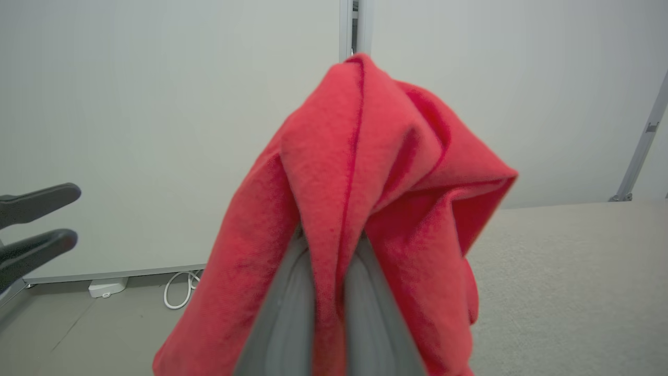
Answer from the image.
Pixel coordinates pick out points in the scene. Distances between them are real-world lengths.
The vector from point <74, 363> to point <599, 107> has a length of 1633 mm.
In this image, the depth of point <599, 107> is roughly 769 mm.
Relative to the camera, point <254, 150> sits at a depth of 669 mm.
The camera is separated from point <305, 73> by 617 mm.
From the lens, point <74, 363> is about 564 mm away.
